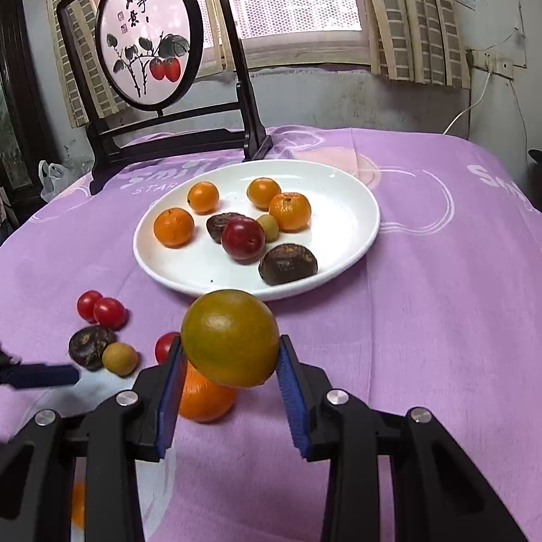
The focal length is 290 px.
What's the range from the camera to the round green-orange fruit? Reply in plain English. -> The round green-orange fruit appears at a camera distance of 9.7 cm.
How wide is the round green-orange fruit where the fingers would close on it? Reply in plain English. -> To grasp the round green-orange fruit, the gripper must open about 3.7 cm.
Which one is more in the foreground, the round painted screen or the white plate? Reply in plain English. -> The round painted screen and the white plate differ in depth, and the closer of them is the white plate.
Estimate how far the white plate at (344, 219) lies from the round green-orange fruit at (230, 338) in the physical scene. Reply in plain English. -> Measured in 3D, the distance from the round green-orange fruit to the white plate is 22.8 cm.
